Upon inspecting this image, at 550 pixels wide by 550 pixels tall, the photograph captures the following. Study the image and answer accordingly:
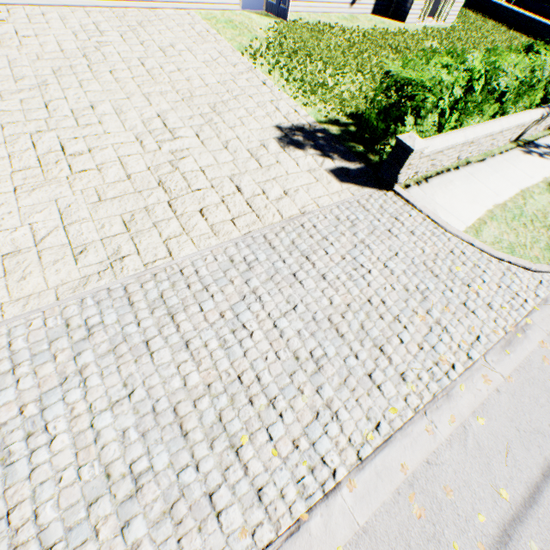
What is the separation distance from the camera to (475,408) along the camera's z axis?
340 cm

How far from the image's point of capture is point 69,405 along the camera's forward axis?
2730mm

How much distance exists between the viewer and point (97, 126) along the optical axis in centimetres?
529

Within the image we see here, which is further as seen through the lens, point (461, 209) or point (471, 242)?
point (461, 209)

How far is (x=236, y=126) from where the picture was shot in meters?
6.07

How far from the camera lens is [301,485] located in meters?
2.68

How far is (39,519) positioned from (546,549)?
4.70m

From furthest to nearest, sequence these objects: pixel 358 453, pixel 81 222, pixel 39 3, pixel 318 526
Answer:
pixel 39 3, pixel 81 222, pixel 358 453, pixel 318 526

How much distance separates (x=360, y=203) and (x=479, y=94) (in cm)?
408

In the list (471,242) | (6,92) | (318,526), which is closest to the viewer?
(318,526)

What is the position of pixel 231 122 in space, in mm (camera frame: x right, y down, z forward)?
(-968, -3402, 6133)

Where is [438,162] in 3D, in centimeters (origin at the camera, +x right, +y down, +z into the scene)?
(358, -245, 602)

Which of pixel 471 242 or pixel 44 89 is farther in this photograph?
pixel 44 89

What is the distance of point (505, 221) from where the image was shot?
219 inches

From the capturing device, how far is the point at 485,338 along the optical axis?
13.1 feet

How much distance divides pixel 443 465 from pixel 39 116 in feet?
27.4

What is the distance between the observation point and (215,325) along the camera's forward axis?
3.43 meters

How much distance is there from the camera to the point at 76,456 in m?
2.51

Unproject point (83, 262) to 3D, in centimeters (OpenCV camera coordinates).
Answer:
(-255, -17, 367)

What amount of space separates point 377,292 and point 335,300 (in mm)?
704

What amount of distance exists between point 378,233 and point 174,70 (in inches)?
262

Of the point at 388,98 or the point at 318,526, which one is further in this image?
the point at 388,98

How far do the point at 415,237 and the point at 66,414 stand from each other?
5.47m
